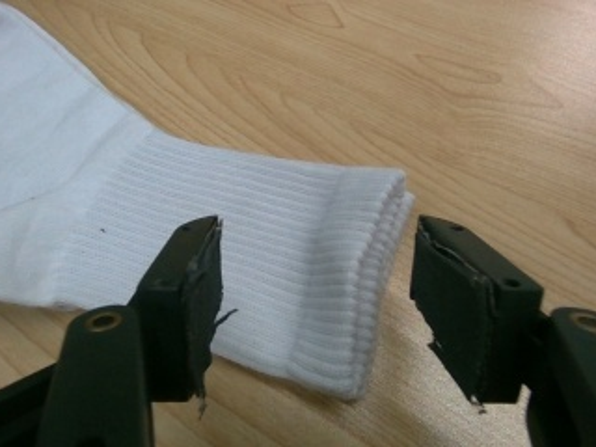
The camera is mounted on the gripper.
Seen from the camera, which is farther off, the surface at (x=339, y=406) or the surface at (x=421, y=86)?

surface at (x=421, y=86)

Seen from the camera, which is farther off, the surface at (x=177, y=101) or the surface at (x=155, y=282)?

surface at (x=177, y=101)

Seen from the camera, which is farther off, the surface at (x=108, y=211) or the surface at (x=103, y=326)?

surface at (x=108, y=211)

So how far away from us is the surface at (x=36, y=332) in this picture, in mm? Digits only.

135

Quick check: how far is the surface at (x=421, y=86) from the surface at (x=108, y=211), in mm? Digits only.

134

